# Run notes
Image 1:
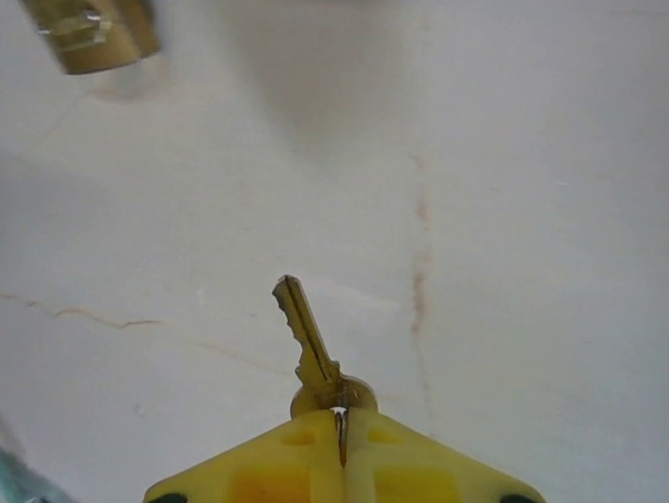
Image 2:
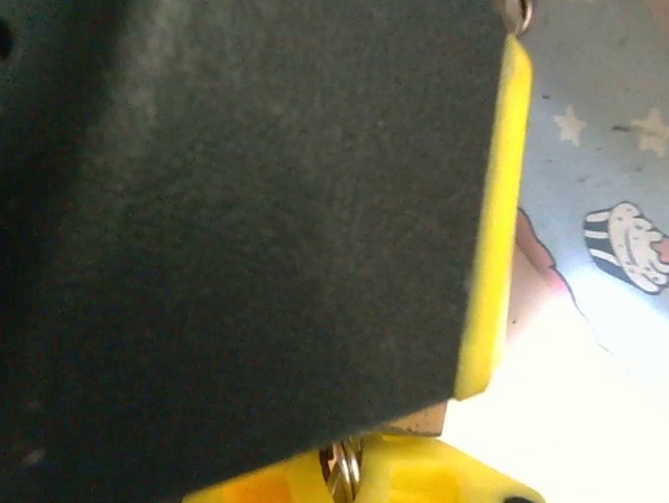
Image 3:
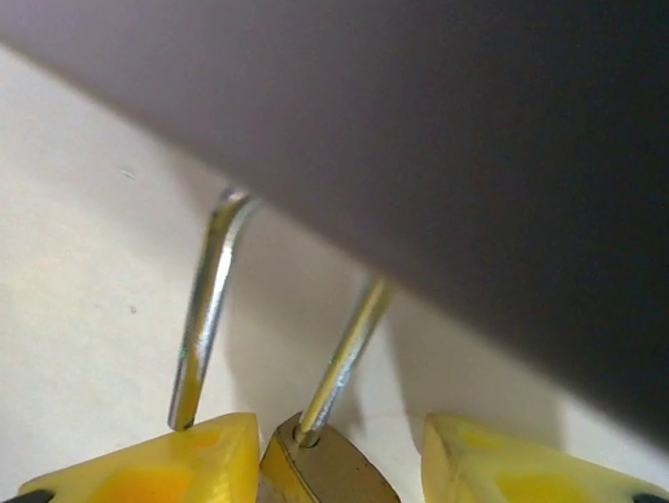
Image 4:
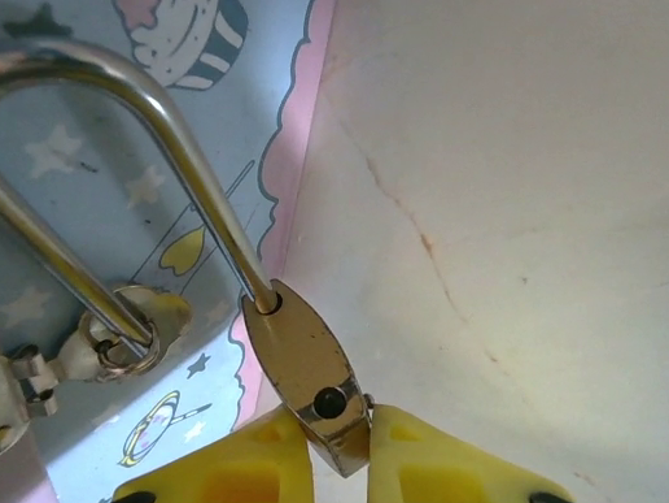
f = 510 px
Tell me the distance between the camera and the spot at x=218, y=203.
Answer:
7.2cm.
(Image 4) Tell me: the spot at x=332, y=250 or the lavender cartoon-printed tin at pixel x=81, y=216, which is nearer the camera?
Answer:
The lavender cartoon-printed tin at pixel x=81, y=216.
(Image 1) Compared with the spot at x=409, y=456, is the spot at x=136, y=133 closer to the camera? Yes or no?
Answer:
No.
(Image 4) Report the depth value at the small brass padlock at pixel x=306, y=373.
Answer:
8.5cm.
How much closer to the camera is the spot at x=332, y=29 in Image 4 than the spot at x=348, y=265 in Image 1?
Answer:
2.7cm.
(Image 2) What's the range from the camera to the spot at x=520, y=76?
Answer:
4.6cm.
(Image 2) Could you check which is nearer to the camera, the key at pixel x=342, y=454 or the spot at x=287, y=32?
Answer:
The spot at x=287, y=32.
